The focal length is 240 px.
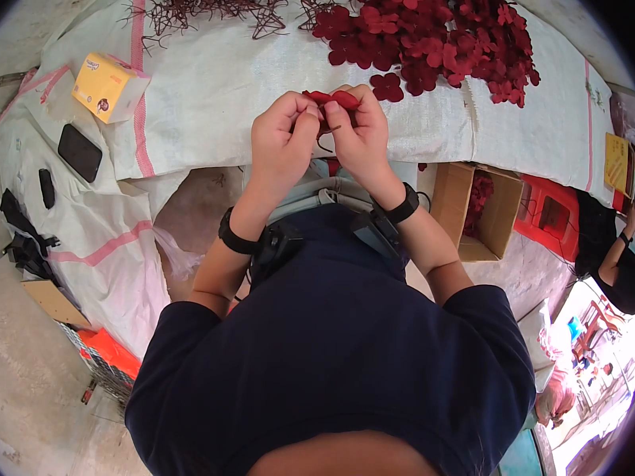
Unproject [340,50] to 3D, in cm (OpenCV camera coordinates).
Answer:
(4.0, -27.4, 27.7)

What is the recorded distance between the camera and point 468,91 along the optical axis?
0.303 m

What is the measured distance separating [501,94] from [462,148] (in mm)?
151

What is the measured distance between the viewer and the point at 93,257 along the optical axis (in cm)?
44.7

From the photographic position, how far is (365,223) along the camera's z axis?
0.277 m

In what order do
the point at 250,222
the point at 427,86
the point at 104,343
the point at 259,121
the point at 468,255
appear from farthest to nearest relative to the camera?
the point at 468,255 > the point at 104,343 > the point at 427,86 > the point at 250,222 > the point at 259,121

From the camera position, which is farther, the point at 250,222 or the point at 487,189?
the point at 487,189

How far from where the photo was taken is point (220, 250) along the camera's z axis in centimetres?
28.3

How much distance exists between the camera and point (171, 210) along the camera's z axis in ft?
3.370

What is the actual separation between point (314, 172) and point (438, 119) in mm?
240

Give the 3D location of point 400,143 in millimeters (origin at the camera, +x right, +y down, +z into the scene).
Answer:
(130, -146, 342)

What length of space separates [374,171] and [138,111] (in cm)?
40.6

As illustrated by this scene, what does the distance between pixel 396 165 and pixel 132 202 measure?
0.661m

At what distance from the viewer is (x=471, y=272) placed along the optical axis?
1157 mm

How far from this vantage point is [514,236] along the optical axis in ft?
3.731

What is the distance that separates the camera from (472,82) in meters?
0.300

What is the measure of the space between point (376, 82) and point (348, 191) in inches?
7.39

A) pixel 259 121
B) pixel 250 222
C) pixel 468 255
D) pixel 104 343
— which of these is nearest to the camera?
pixel 259 121

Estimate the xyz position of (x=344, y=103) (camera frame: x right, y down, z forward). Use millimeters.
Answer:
(26, -119, 190)

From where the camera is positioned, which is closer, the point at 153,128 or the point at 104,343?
the point at 153,128

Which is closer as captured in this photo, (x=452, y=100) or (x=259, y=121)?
(x=259, y=121)

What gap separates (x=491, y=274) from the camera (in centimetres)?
124.1

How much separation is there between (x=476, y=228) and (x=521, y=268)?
723 millimetres
